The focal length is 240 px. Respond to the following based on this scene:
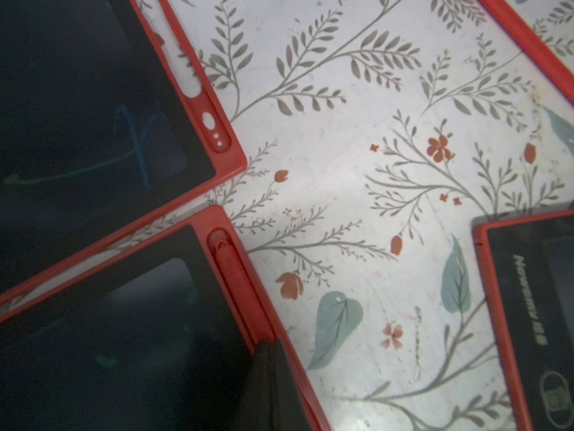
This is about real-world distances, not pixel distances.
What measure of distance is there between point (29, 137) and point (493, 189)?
216 mm

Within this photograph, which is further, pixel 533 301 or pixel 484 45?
pixel 484 45

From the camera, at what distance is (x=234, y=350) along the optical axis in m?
0.10

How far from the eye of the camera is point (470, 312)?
116 mm

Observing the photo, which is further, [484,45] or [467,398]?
[484,45]

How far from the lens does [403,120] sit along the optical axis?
124 mm

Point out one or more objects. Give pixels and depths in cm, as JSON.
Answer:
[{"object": "red-framed writing tablet", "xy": [132, 327], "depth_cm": 9.2}, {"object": "red stylus", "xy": [231, 268], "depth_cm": 10.1}]

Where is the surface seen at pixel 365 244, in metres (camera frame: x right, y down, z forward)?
(0.035, 0.012, 0.113)

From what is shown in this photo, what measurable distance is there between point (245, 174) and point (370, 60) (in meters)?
0.09

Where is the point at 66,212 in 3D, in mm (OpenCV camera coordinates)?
(-93, -1, 95)

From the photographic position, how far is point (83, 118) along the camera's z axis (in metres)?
0.10

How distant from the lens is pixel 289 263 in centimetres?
10.8

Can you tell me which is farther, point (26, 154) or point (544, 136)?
point (544, 136)

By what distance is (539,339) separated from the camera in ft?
0.37

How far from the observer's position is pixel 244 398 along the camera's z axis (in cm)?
6.6

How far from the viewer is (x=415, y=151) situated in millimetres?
123

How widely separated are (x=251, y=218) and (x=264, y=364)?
5.4 cm

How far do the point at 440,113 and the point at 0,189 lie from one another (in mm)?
204
